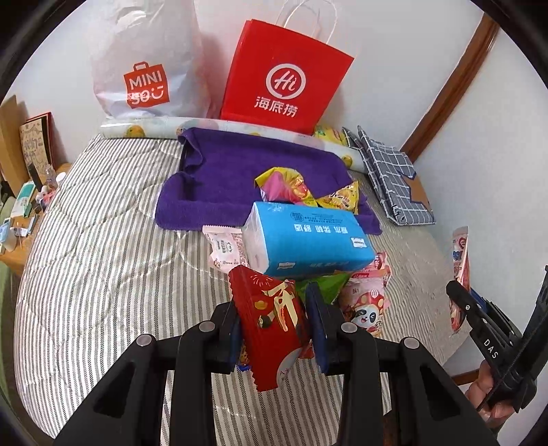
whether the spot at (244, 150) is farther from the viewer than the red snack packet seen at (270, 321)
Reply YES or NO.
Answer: YES.
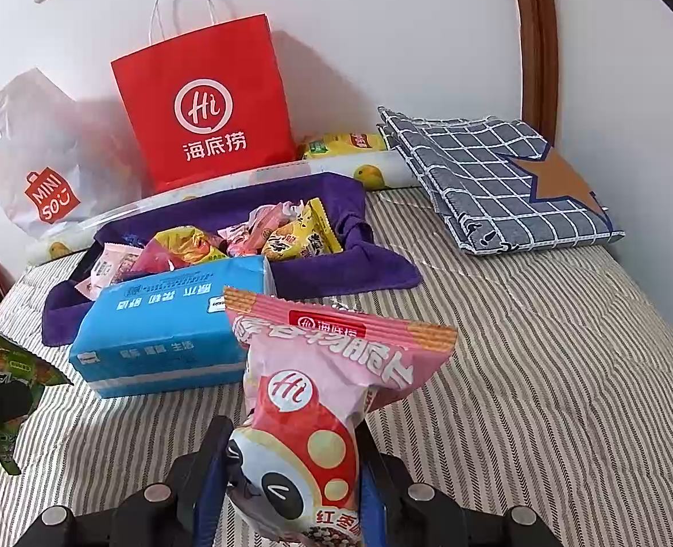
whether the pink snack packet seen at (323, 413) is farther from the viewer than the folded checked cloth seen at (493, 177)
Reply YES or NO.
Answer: NO.
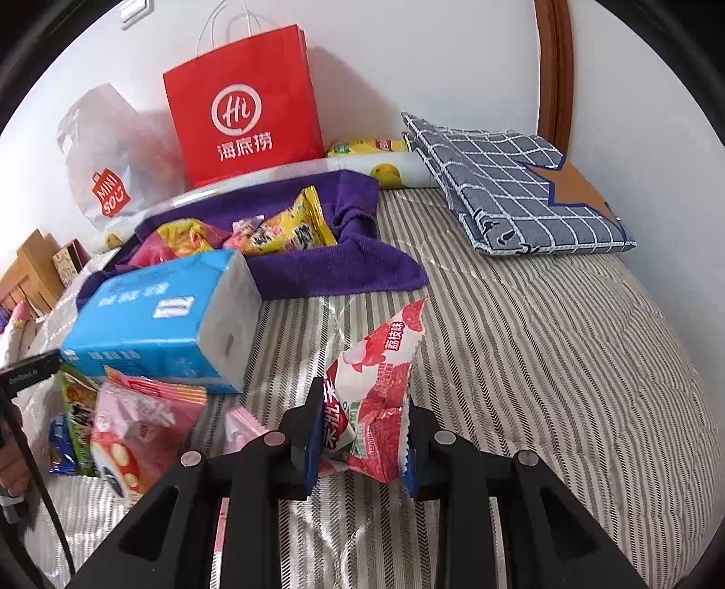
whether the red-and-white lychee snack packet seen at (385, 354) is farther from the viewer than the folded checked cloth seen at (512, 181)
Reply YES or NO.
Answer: NO.
